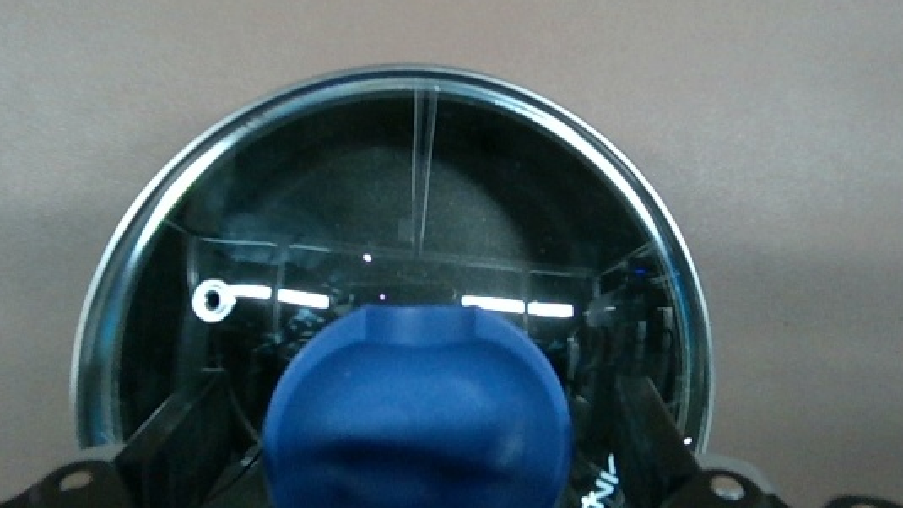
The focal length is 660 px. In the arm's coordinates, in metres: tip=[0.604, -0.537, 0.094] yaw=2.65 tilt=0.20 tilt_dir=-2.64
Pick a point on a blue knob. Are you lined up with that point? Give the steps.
Blue knob: pixel (419, 422)
Going straight down, the gripper lands at: (423, 413)
Offset right in the image ≈ -0.002 m
Offset up in the image ≈ 0.008 m
Image right, in the arm's axes = (cos(yaw), sin(yaw)) = (cos(2.65), sin(2.65)) = (-0.882, 0.472)
Image up, in the arm's axes = (-sin(yaw), cos(yaw)) = (-0.472, -0.882)
Move = offset right × image right + offset up × image up = -0.002 × (-0.882, 0.472) + 0.008 × (-0.472, -0.882) = (-0.002, -0.008) m
Target = tip + move = (0.604, -0.537) + (-0.002, -0.008) = (0.602, -0.545) m
Distance to move = √((-0.002)² + (-0.008)²) = 0.008 m
Lined up (within 0.02 m)? 0.008 < 0.02, so yes
